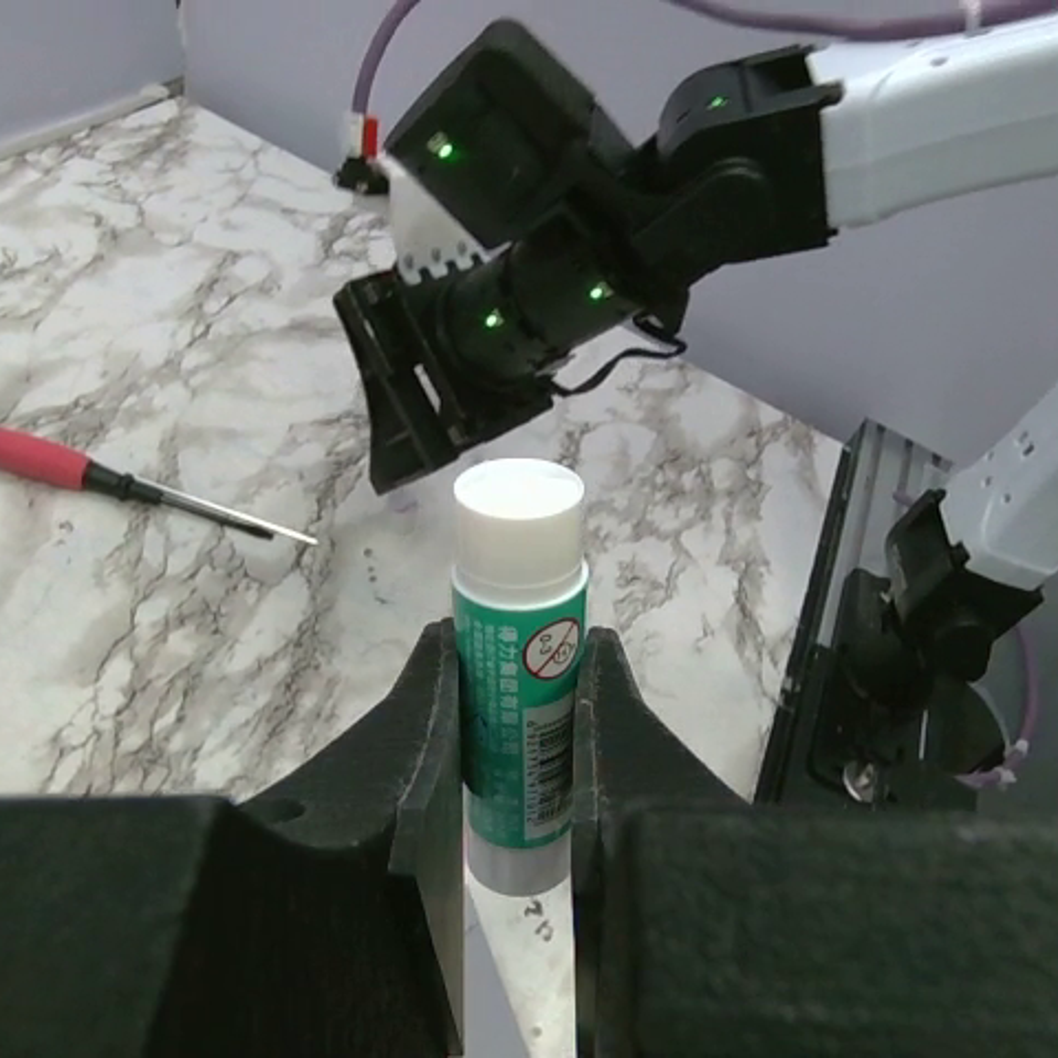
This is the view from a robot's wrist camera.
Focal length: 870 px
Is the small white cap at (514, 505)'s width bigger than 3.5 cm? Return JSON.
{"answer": false}
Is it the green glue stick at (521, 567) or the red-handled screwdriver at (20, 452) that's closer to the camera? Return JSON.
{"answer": "green glue stick"}
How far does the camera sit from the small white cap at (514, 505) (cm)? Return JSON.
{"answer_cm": 11.2}
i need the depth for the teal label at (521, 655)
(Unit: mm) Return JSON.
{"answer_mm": 119}
